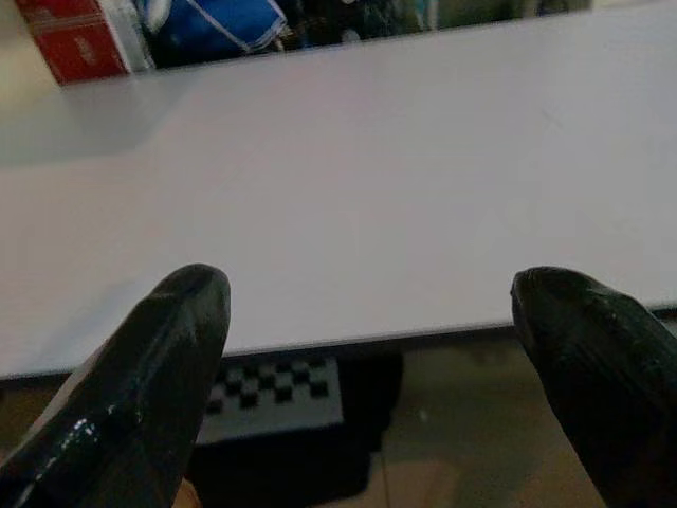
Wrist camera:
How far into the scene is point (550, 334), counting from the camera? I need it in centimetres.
8.4 cm
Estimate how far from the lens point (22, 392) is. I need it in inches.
9.9 in
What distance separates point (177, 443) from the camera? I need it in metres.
0.069 m
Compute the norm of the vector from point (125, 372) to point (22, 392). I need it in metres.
0.256 m
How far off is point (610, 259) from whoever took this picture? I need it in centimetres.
26.2 cm
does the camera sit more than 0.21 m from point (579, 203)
yes
